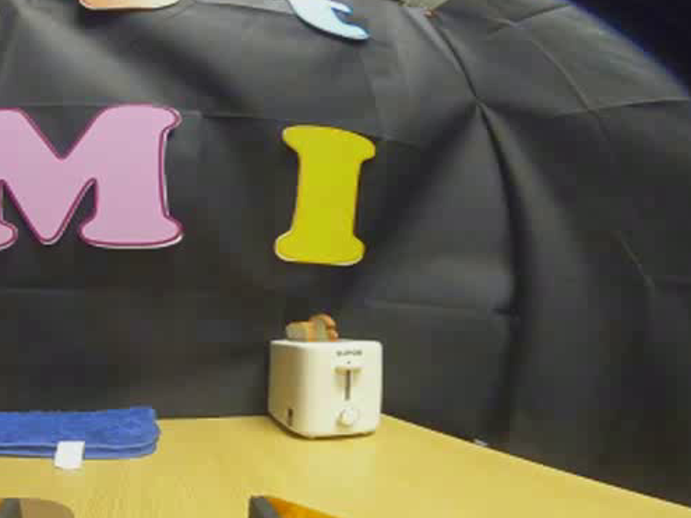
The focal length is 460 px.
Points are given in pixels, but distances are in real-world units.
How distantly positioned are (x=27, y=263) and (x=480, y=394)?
87.5cm

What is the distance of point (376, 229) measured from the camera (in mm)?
783

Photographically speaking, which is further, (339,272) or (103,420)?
(339,272)

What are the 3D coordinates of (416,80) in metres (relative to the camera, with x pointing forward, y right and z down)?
(0.888, 0.197, -0.426)

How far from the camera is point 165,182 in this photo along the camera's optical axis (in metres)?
0.632

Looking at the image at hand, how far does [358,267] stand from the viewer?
76.7cm

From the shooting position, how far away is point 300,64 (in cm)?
77.5

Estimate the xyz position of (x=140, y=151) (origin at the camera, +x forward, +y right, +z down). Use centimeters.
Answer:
(61.6, -29.5, -19.9)

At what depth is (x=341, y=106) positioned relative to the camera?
79.8cm

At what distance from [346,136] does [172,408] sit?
0.611 meters

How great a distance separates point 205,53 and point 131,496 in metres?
0.762

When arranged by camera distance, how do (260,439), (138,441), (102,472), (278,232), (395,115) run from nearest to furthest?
1. (102,472)
2. (138,441)
3. (260,439)
4. (278,232)
5. (395,115)

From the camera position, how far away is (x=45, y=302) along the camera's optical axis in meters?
0.530

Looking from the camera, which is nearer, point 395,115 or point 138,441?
point 138,441

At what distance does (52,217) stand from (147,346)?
27.3 centimetres

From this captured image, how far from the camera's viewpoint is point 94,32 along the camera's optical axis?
1.977ft

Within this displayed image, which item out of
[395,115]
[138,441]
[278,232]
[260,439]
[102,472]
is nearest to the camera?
[102,472]

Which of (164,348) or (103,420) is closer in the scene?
(103,420)

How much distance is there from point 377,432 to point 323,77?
687mm

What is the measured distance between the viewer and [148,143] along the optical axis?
2.047 ft

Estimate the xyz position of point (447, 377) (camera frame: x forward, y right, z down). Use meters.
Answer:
(0.816, 0.209, 0.234)

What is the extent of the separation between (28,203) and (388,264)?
1.949 feet

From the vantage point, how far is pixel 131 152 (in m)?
0.610
